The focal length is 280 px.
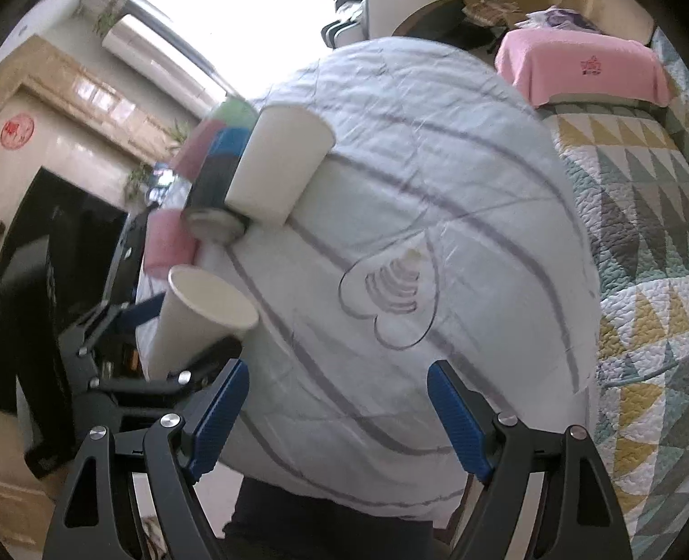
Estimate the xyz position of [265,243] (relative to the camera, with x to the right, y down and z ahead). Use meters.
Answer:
(-0.064, -0.030, 0.218)

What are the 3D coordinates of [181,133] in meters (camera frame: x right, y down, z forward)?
(-1.406, -1.306, 1.890)

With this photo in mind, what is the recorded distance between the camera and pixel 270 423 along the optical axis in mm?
157

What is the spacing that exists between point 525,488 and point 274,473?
0.513 feet

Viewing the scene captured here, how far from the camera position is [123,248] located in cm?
139.5

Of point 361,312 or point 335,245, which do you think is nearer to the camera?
point 361,312

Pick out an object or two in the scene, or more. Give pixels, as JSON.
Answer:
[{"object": "patterned quilt", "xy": [635, 208]}]

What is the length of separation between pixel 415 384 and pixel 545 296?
82 mm

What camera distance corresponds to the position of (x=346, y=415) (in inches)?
5.45

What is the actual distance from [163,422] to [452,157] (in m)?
0.204

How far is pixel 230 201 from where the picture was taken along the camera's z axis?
0.185 m

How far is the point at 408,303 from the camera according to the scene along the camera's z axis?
145 mm

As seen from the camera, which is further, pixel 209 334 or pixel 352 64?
pixel 352 64

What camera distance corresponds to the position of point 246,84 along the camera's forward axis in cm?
220.4

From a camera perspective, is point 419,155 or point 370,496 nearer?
point 370,496

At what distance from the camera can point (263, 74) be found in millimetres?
2318

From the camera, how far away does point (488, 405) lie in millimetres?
78

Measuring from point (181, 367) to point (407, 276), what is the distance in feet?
0.490
